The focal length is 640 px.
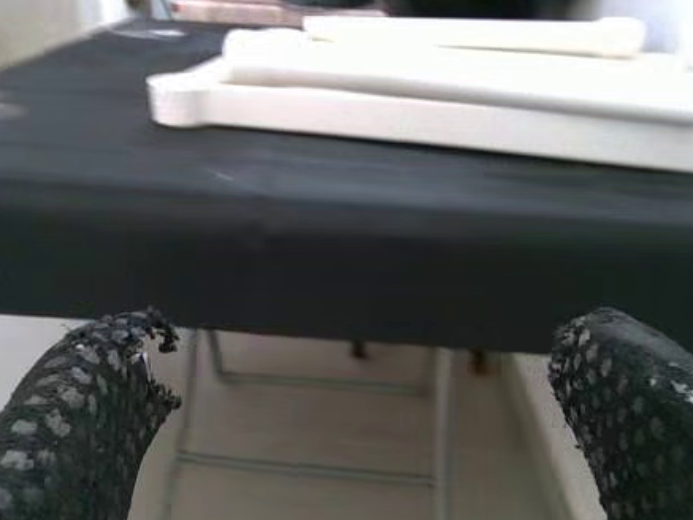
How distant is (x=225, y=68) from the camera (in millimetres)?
569

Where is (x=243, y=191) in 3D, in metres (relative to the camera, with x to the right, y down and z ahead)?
(-0.071, -0.046, 0.434)

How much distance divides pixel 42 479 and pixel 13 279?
44.0 cm

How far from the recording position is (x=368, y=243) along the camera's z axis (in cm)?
41.7

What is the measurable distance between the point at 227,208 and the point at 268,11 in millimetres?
1133

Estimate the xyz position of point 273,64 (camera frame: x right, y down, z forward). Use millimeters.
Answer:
(-63, -166, 549)

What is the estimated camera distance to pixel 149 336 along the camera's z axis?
0.283 feet

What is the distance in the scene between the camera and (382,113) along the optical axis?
53.3 cm

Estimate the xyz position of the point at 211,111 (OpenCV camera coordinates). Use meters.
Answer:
(-0.118, -0.129, 0.556)

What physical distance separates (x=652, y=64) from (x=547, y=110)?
314 millimetres

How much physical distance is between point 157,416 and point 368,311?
344mm

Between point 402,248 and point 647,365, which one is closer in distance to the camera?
point 647,365

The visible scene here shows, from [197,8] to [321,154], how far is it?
1097 millimetres

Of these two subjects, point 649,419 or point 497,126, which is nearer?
point 649,419

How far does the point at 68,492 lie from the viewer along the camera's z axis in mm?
62

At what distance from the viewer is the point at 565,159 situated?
0.526 meters

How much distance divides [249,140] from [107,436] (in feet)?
1.576

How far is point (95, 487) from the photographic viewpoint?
6.7 centimetres

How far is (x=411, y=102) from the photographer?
526 millimetres

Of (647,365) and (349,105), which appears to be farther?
(349,105)

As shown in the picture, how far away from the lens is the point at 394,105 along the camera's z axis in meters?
0.529
